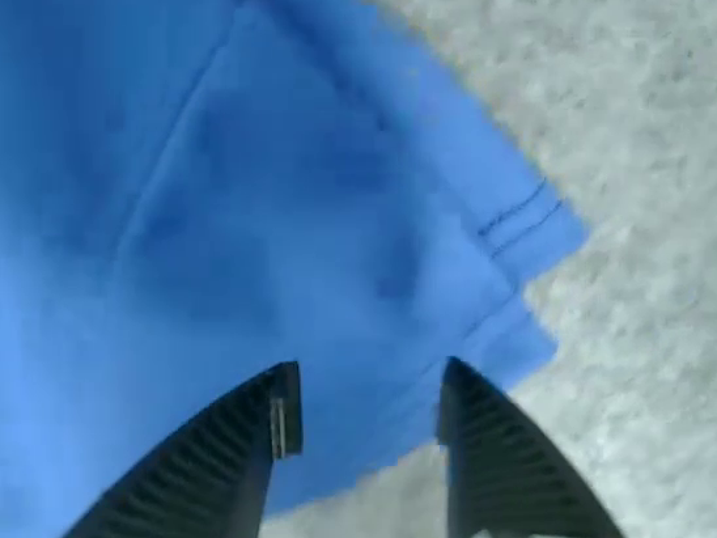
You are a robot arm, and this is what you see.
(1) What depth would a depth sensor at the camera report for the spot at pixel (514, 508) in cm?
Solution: 8.7 cm
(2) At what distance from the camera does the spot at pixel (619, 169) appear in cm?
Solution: 13.7 cm
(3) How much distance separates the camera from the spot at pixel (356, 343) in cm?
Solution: 15.2 cm
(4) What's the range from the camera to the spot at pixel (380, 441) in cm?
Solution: 16.6 cm
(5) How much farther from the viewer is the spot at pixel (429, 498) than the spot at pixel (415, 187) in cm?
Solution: 4.2 cm
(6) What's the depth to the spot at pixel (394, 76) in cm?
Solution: 12.4 cm
